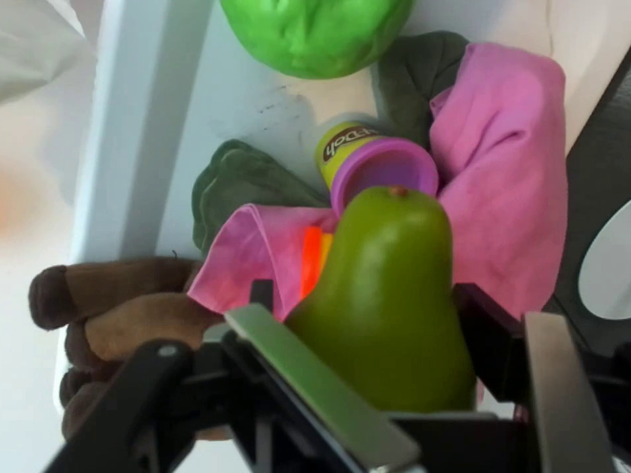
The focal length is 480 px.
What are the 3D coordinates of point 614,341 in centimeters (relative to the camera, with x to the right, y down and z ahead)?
(117.1, 41.7, 200.2)

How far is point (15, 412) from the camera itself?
1.585ft

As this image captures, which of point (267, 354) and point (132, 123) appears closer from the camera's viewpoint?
point (267, 354)

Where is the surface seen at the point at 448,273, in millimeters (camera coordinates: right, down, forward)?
(39, 11, 147)

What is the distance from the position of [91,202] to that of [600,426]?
232 mm

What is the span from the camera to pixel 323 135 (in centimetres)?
26.9

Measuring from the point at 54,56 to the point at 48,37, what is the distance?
0.013 m

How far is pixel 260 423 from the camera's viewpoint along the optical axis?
10.4 cm

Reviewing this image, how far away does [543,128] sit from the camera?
22.2cm

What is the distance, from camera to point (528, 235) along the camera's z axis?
0.238m

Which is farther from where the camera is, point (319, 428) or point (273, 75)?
point (273, 75)

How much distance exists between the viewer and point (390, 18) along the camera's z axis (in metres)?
0.183

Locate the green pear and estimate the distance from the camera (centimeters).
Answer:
(400, 276), 13.9 centimeters

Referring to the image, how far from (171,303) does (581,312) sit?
6.384 feet

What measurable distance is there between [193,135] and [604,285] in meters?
1.902

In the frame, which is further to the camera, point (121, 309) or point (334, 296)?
point (121, 309)

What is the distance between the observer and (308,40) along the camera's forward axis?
7.15 inches

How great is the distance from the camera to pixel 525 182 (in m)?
0.228
